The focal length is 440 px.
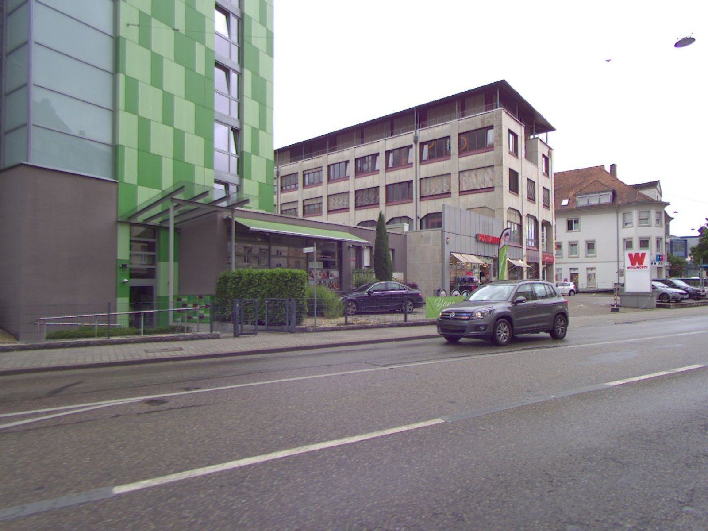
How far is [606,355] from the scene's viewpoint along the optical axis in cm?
811

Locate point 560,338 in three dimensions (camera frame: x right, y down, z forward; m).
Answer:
(5.31, 1.79, 11.08)

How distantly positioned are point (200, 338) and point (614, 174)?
6464cm

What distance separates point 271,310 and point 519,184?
2848 cm

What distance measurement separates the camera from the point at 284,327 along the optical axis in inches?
533

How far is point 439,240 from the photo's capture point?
85.3ft

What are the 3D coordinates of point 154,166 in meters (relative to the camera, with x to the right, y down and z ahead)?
(-7.87, -3.77, 17.36)

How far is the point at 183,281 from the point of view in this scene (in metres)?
17.9

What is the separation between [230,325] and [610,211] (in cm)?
5686

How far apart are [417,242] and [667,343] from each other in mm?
17730

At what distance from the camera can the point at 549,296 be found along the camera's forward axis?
12201 millimetres

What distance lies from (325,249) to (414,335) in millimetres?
12899

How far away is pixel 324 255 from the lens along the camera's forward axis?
72.4 feet

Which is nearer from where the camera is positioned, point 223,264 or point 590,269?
point 223,264

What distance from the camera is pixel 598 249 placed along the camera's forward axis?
57614 millimetres

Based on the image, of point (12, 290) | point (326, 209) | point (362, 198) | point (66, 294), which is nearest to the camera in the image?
point (12, 290)

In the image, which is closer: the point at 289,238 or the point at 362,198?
the point at 289,238

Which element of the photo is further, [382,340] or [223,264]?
[223,264]

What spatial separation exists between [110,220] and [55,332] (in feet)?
16.5

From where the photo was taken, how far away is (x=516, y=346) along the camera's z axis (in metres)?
9.74

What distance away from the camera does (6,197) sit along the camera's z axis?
14099 millimetres

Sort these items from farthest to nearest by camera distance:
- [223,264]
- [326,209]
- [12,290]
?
[326,209] > [223,264] > [12,290]

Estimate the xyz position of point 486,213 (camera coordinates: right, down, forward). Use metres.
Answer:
(9.43, -3.54, 30.97)
